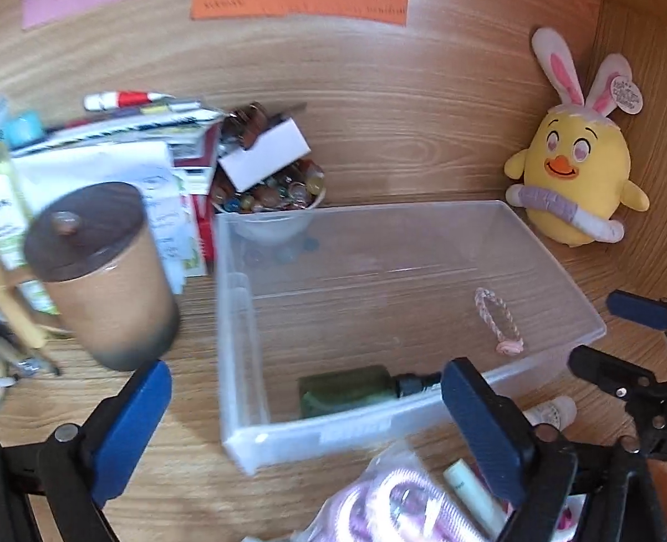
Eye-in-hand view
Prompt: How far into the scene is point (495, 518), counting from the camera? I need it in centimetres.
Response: Around 14.8 cm.

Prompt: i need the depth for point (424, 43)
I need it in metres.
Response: It's roughly 0.295 m from the lens.

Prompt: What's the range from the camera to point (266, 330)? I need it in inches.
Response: Looks like 10.2 in.

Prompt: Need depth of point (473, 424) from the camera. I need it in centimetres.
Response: Roughly 8.4 cm from the viewpoint.

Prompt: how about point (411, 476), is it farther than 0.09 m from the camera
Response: Yes.

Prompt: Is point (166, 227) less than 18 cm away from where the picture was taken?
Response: No.

